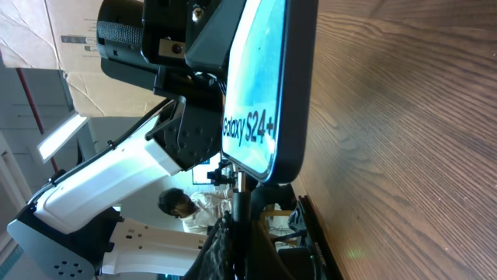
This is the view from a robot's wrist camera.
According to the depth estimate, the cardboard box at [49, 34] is 67.5cm from the camera.
